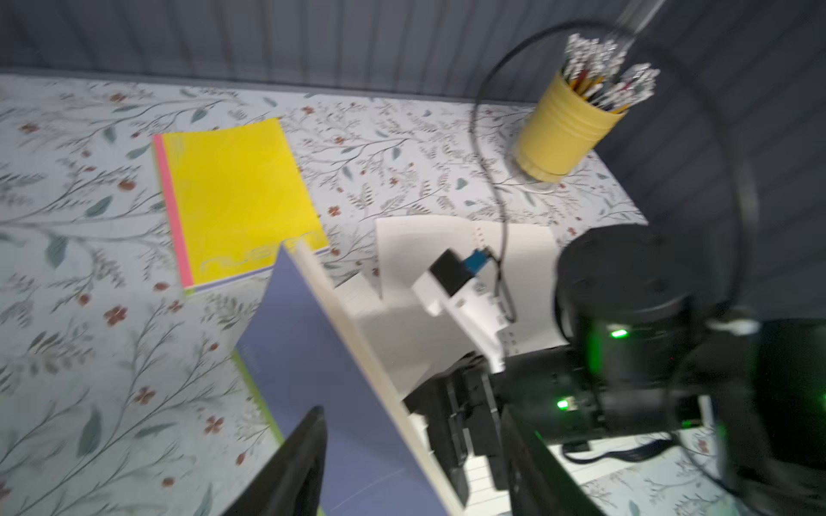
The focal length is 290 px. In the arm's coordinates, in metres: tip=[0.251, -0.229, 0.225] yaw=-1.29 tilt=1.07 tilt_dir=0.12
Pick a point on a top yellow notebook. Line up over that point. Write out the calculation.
Top yellow notebook: pixel (239, 205)
Going straight down, the gripper lands at: (348, 446)
Offset right in the image ≈ -0.158 m
Offset up in the image ≈ 0.230 m
Image right, in the arm's axes = (cos(yaw), sin(yaw)) = (cos(-1.29), sin(-1.29)) = (0.277, -0.961)
Image up, in the arm's axes = (-sin(yaw), cos(yaw)) = (0.961, 0.277)
Move = offset right × image right + offset up × image up = -0.158 × (0.277, -0.961) + 0.230 × (0.961, 0.277) = (0.177, 0.216) m
Goal = tip + move = (0.251, -0.229) + (0.177, 0.216) = (0.428, -0.013) m
Distance to move = √(0.177² + 0.216²) = 0.279 m
Lined up before the move (within 0.02 m)? 0.279 ≥ 0.02, so no
